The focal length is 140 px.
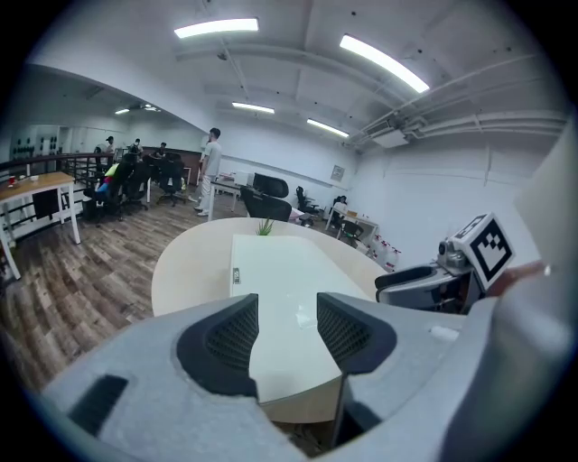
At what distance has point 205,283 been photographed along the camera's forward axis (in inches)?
12.08

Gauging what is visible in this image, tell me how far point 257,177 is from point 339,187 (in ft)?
16.07

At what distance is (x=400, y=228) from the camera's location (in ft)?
8.08

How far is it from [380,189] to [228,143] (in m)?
5.48

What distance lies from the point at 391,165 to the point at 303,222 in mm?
3502

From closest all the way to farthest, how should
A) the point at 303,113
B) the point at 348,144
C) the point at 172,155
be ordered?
1. the point at 172,155
2. the point at 303,113
3. the point at 348,144

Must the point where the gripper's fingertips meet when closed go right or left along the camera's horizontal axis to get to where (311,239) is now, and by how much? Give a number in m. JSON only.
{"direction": "right", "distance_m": 0.135}

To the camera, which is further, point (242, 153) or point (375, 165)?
point (242, 153)

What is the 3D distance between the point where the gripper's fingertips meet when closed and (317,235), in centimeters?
84.8

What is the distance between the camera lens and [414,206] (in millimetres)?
2212

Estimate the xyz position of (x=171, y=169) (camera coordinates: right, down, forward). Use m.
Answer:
(-2.360, -1.172, 2.142)

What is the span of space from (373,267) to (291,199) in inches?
194.97

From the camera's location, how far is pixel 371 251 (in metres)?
2.85

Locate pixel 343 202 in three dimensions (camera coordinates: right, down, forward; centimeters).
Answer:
(221.8, -97.9, 519.1)

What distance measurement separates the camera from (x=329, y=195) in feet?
17.67

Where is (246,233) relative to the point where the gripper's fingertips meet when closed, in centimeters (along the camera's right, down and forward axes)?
(-21.5, -2.3, 54.8)

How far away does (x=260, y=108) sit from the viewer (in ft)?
9.84

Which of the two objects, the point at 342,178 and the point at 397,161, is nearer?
the point at 397,161

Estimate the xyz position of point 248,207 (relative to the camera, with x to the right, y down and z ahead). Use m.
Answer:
(-0.368, -0.188, 1.250)

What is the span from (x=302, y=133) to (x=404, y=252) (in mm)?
4915

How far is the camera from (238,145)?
181.50 inches

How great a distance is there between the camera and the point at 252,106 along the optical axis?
2953 millimetres

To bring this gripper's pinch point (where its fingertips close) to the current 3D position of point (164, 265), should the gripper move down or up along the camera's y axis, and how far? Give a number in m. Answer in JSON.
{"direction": "down", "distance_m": 0.053}

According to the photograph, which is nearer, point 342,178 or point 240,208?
point 240,208

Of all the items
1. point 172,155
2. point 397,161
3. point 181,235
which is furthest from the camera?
point 397,161

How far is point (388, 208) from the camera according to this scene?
2939 mm

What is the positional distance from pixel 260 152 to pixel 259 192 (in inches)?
180.50
